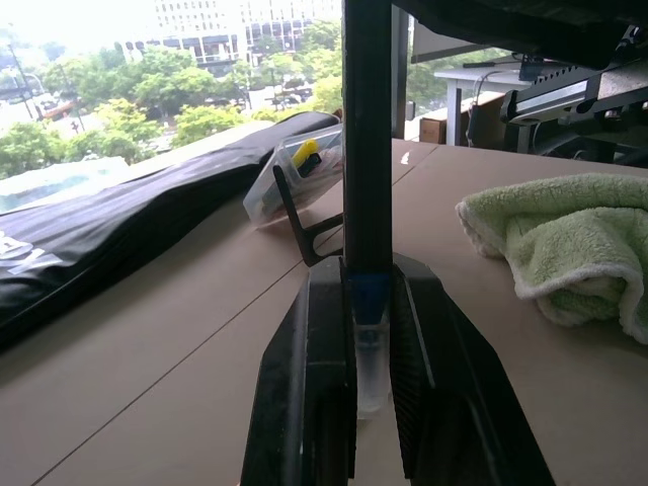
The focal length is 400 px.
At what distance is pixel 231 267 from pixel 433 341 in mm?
303

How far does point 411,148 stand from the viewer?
0.58m

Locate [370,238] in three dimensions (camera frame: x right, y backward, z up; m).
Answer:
(0.010, -0.090, 0.001)

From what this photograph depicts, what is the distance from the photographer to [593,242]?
0.22 meters

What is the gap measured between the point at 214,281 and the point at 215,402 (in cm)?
12.6

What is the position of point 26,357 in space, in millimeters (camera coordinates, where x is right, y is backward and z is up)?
(-204, -269, -78)

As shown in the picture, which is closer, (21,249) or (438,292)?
(438,292)

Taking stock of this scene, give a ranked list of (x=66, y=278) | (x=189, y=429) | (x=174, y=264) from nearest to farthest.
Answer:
(x=189, y=429)
(x=66, y=278)
(x=174, y=264)

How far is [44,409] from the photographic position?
23.0cm

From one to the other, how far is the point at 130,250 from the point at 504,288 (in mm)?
308

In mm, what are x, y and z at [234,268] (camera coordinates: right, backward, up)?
(-79, -349, -22)

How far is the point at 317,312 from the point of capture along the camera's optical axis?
7.1 cm

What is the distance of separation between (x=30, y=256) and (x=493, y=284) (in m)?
0.37

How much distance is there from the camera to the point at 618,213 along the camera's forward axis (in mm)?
249

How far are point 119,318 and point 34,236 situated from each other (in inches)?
5.10

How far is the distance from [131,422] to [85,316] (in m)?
0.12

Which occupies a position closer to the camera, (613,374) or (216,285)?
(613,374)

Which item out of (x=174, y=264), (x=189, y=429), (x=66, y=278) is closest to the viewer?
(x=189, y=429)

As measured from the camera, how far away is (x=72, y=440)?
0.693ft

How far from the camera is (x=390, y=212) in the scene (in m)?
0.09

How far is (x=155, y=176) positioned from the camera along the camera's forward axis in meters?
0.45

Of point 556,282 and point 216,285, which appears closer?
point 556,282

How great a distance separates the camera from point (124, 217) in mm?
344
